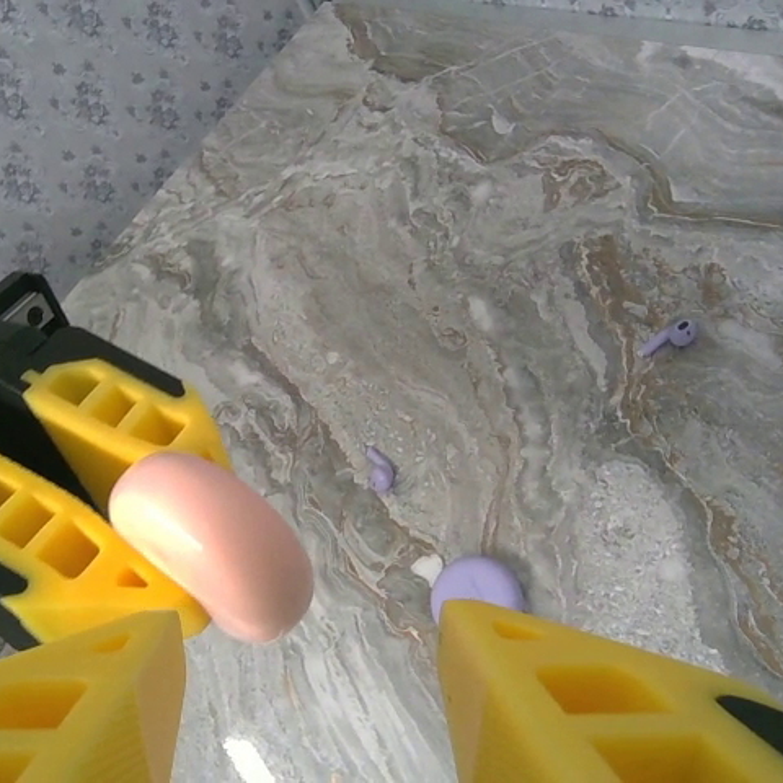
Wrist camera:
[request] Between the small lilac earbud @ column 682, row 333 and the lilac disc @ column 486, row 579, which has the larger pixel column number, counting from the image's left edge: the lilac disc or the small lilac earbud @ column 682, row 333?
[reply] the small lilac earbud
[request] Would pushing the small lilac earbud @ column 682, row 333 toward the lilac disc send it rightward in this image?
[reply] no
